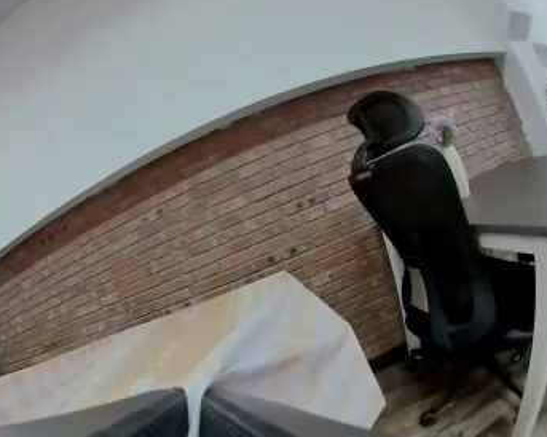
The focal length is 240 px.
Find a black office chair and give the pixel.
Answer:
(428,238)

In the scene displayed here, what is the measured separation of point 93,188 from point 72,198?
0.11 meters

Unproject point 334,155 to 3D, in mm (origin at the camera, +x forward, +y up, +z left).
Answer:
(1207, 299, -291)

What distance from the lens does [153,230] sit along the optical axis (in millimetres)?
1043

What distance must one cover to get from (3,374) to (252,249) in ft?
6.71

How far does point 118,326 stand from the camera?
97.1 cm

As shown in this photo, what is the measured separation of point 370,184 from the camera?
839 mm

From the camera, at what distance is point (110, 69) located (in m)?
0.93

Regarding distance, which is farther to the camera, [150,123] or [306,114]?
[306,114]

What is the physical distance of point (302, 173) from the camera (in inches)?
46.26

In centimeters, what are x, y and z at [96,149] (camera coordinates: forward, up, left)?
(89.8, 35.8, 76.2)

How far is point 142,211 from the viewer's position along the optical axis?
1.04 m

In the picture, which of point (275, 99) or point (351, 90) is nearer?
point (275, 99)

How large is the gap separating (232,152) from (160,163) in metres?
0.34

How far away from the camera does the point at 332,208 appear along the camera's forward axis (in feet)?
3.89

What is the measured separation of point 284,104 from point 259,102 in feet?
0.63

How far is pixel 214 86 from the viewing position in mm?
1003
